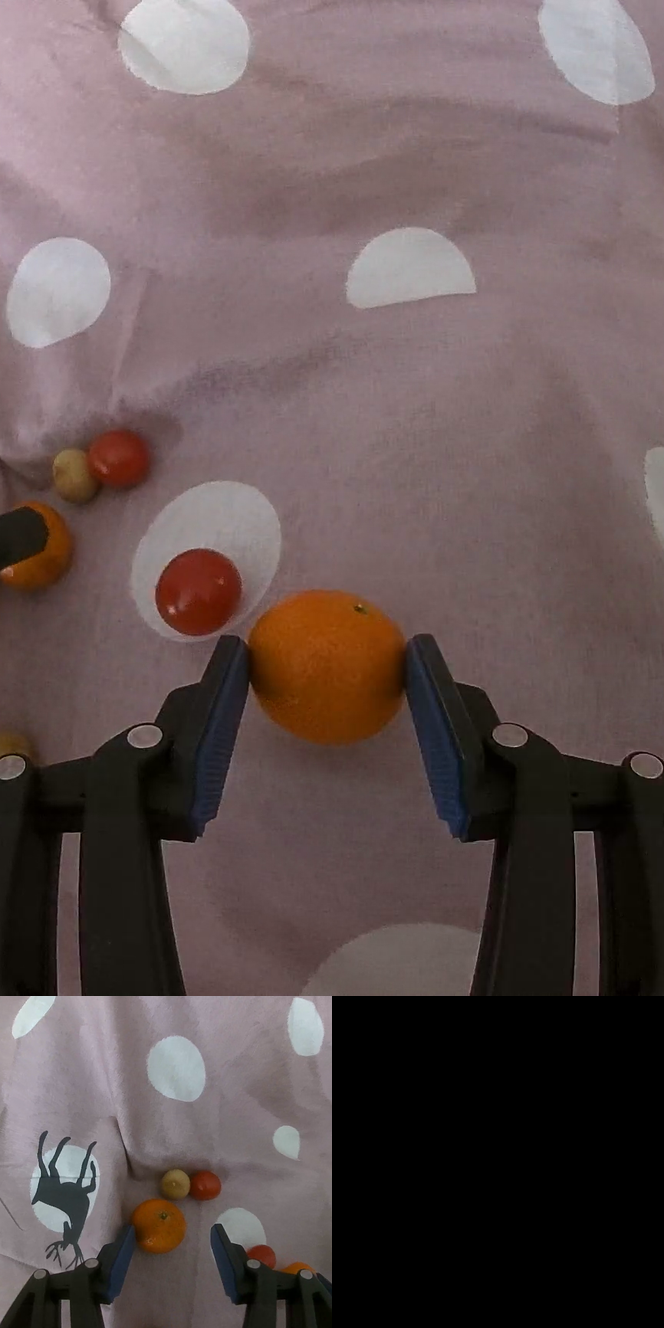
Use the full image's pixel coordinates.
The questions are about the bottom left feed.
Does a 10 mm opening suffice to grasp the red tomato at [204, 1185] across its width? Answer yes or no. No.
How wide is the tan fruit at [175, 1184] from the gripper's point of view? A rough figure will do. Approximately 25 mm.
